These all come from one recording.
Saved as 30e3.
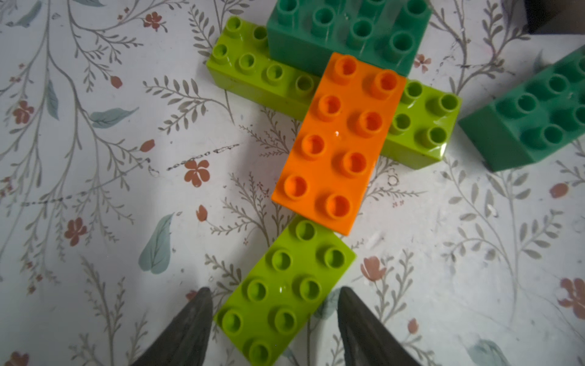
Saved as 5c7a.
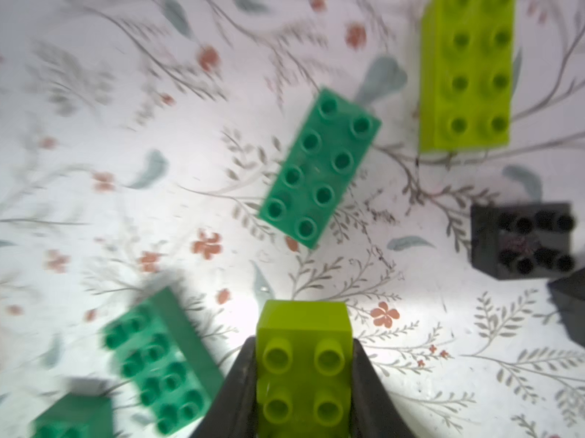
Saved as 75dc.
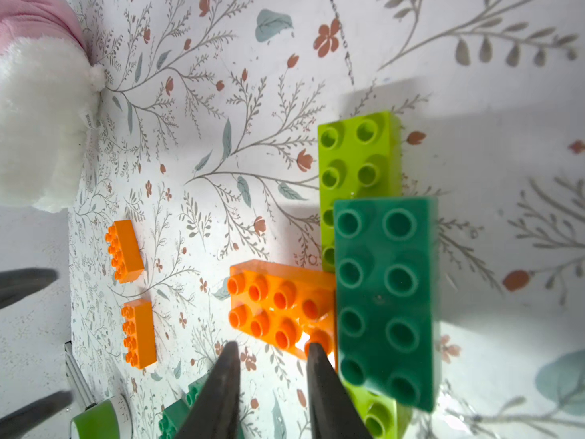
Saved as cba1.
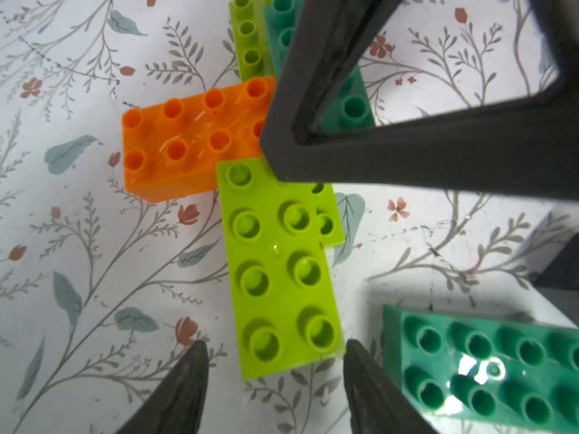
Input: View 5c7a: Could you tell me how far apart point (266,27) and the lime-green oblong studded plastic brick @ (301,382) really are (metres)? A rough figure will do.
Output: 0.15 metres
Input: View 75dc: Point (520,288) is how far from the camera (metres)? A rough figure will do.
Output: 0.10 metres
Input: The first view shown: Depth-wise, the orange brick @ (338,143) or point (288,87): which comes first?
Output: the orange brick @ (338,143)
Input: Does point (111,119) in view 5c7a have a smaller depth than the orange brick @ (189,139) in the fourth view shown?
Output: no
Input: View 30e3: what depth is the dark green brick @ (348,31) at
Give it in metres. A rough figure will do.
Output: 0.09 metres
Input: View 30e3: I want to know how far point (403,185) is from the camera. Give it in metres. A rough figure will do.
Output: 0.11 metres
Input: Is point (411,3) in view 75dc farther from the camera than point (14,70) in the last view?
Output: no
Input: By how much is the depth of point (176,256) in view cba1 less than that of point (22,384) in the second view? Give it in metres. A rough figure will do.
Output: 0.05 metres
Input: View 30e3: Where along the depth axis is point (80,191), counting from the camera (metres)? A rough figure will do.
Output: 0.12 metres
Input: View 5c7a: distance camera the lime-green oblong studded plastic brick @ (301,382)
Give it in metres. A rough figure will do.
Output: 0.08 metres
